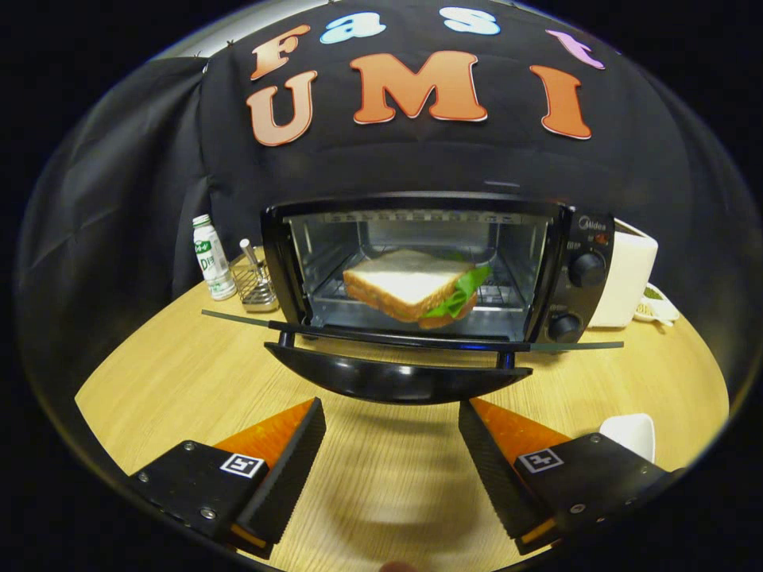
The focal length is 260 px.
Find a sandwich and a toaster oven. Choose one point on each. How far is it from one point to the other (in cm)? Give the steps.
Sandwich: at (420, 287), depth ≈ 21.7 cm
Toaster oven: at (536, 241), depth ≈ 20.0 cm
Difference across the image ≈ 11.5 cm
Depth difference = 21.7 - 20.0 = 1.7 cm
Straight-line distance = √(difference across the image² + depth difference²) = √(11.5² + 1.7²) = 11.6 cm
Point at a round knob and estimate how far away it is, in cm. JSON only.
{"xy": [586, 268], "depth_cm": 16.1}
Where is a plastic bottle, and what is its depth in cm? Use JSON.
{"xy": [211, 257], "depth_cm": 38.7}
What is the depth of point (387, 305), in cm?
22.2
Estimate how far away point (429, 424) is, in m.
0.197
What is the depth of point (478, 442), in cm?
10.2
